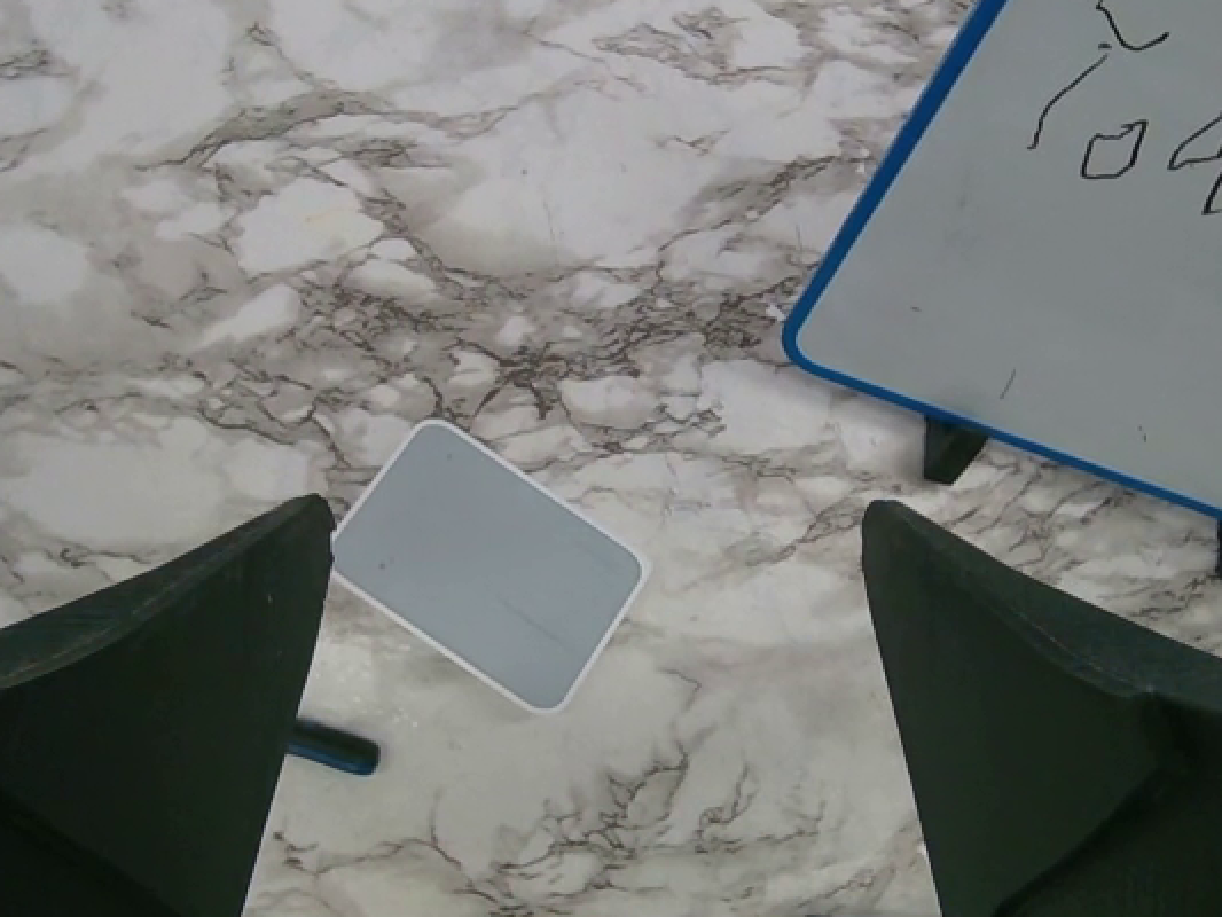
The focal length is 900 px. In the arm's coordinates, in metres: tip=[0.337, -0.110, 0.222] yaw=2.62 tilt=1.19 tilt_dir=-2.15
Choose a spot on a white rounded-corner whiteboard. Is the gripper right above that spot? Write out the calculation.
White rounded-corner whiteboard: at (494, 569)
Spot straight below the gripper: (544, 617)
Gap right in the image: about -0.019 m
Gap up in the image: about 0.017 m
Image right, in the arm's axes = (cos(yaw), sin(yaw)) = (cos(2.62), sin(2.62)) = (-0.867, 0.498)
Image up, in the arm's axes = (-sin(yaw), cos(yaw)) = (-0.498, -0.867)
Move = gap right * image right + gap up * image up = -0.019 * (-0.867, 0.498) + 0.017 * (-0.498, -0.867) = (0.008, -0.024) m
Goal = tip + move = (0.337, -0.110) + (0.008, -0.024) = (0.345, -0.134) m
Length of the move = sqrt(0.008^2 + (-0.024)^2) = 0.025 m
Lined up (within 0.02 m)? 0.025 >= 0.02, so no
